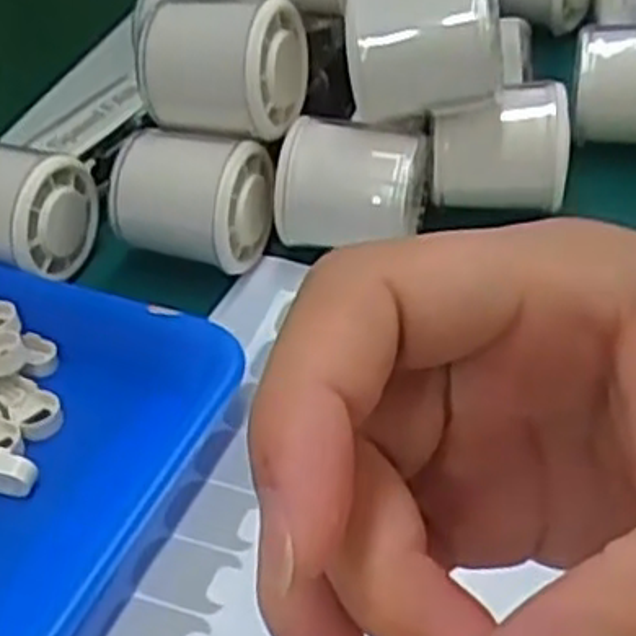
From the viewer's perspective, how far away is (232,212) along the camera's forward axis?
1.429 ft

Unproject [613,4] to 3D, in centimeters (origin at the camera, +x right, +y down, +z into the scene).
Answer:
(17.5, -18.5, 62.2)

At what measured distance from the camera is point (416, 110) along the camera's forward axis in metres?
0.437

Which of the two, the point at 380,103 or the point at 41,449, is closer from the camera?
the point at 41,449

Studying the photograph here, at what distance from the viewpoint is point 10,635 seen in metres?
0.336

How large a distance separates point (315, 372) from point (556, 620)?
0.046 meters

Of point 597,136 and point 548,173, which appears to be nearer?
point 548,173

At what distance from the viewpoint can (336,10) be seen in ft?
1.529

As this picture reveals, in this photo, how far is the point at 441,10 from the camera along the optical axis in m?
0.440

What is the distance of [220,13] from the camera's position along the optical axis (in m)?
0.442

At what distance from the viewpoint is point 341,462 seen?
13.7cm

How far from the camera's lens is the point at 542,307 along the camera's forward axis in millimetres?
152

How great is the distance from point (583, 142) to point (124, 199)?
0.225m

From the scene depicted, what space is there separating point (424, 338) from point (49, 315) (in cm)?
30.1

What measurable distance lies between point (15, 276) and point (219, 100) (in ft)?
0.376

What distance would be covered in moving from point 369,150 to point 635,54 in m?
0.157

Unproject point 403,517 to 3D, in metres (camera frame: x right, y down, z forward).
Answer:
(0.013, 0.030, 0.155)

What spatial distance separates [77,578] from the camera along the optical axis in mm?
351

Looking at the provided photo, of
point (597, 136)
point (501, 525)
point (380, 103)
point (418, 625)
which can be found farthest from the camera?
point (597, 136)

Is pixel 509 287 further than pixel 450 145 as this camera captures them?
No

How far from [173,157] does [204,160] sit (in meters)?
0.014

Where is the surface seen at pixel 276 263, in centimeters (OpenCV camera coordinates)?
(-1.9, -2.5, 46.8)

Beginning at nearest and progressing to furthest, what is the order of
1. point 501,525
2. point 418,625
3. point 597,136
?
1. point 418,625
2. point 501,525
3. point 597,136
